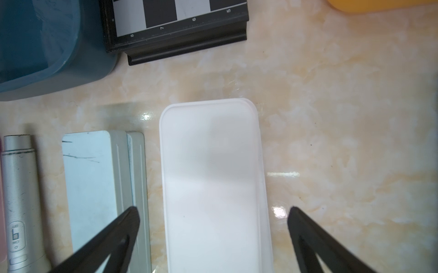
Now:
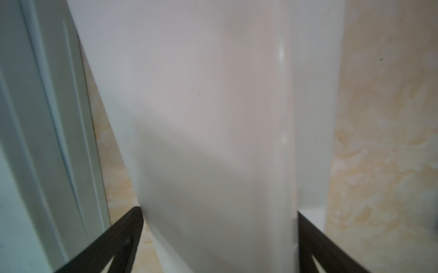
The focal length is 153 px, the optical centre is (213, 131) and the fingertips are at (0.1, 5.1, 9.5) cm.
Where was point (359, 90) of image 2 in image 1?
[302, 164]
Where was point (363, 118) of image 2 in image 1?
[313, 182]
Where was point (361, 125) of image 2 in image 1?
[313, 187]
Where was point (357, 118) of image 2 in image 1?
[308, 183]
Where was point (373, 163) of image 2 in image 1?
[335, 216]
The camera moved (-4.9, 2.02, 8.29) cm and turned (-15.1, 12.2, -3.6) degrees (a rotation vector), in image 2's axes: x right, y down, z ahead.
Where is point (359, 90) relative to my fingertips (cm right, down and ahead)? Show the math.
In image 1: (302, 164)
Lens distortion: small
With the camera's turn undone = (302, 164) rotated by (15.1, -12.2, 3.6) degrees = (260, 126)
Shift in x = 260 - 359 = -99 px
Pixels from centre = 260 - 213 = 47 px
Depth = (focal length · move right - pixels from centre · move ahead) / shift = (153 · (-4.9) - 47 · 8.29) / (-99) = (-749.7 - 389.63) / (-99) = -1139.33 / (-99) = 11.5 cm
Right of the camera ≈ 11.0 cm
Down from the camera ≈ -2.9 cm
Offset = (right, down, depth) - fingertips = (11.0, -2.9, 11.5) - (0.1, 5.1, 9.5) = (10.9, -8.0, 2.0) cm
Is that point where the fingertips would close? no
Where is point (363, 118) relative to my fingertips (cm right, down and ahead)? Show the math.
In image 1: (313, 182)
Lens distortion: small
With the camera's turn undone = (313, 182) rotated by (15.1, -12.2, 3.6) degrees = (266, 141)
Shift in x = 266 - 363 = -97 px
Pixels from centre = 266 - 213 = 53 px
Depth = (focal length · move right - pixels from centre · move ahead) / shift = (153 · (-4.9) - 53 · 8.29) / (-97) = (-749.7 - 439.37) / (-97) = -1189.07 / (-97) = 12.3 cm
Right of the camera ≈ 12.1 cm
Down from the camera ≈ -0.9 cm
Offset = (right, down, depth) - fingertips = (12.1, -0.9, 12.3) - (0.1, 5.1, 9.5) = (12.0, -6.0, 2.8) cm
Is that point where the fingertips would close? no
